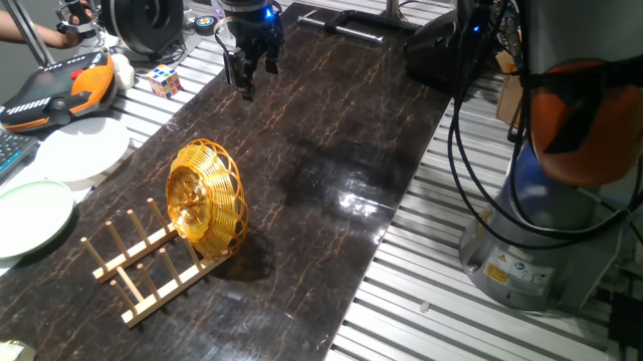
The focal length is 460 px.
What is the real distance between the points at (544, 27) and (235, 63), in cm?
43.9
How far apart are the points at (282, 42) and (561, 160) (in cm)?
51.6
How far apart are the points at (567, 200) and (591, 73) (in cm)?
14.6
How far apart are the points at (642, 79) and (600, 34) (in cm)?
6.0
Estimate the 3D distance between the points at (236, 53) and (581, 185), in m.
0.508
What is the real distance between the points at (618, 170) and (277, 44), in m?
0.568
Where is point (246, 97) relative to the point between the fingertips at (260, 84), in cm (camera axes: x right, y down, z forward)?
-1.8, 3.1, -4.2
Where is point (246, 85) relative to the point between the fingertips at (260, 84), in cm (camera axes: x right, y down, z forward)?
-1.6, 1.3, -5.5
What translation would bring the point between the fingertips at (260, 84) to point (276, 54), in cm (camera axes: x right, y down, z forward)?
2.9, -5.5, 0.2
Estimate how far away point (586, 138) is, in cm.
47.2
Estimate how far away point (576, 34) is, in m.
0.448
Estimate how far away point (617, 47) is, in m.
0.436
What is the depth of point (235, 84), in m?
0.750
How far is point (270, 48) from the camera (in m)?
0.794
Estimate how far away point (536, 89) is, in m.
0.500
